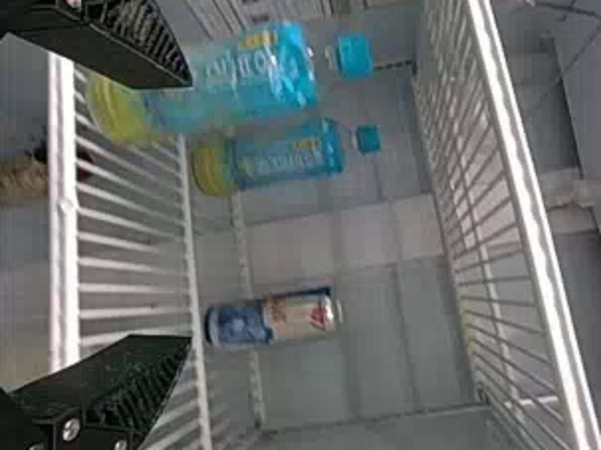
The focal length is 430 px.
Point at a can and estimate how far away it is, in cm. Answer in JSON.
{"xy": [292, 316], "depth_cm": 41.4}
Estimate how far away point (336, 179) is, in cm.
62.1
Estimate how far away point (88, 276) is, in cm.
60.5
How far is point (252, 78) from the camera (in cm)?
29.7
